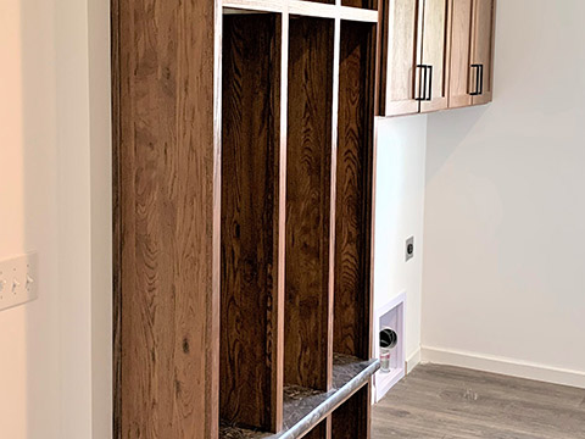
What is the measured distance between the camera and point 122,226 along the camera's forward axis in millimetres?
2328

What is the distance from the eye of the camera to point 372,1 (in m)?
3.12

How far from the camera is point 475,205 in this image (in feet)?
15.6

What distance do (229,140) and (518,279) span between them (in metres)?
2.50

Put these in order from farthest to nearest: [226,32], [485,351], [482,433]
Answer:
[485,351]
[482,433]
[226,32]

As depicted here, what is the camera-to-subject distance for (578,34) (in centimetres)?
441

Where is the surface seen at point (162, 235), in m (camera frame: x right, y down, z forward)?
(-0.33, 0.04, 2.29)

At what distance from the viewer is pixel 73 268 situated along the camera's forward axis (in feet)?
7.59

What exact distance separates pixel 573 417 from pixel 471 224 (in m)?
1.08

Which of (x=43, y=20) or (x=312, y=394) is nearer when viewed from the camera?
(x=43, y=20)

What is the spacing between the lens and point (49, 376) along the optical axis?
2328 mm

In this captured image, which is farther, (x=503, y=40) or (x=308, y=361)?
(x=503, y=40)

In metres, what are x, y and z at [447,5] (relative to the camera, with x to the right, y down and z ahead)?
(0.66, -0.91, 3.80)

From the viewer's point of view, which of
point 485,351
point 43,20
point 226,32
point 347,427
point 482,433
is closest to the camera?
point 43,20

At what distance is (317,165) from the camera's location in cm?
296

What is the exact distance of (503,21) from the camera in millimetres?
4539

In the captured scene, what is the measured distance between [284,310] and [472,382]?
80.5 inches

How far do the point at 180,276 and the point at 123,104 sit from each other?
1.53 feet

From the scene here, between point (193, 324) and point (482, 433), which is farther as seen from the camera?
point (482, 433)

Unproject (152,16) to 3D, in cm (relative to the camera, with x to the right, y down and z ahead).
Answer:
(-35, -51, 221)

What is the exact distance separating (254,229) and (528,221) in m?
2.37

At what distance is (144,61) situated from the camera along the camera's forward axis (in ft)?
7.34

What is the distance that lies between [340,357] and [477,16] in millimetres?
1859
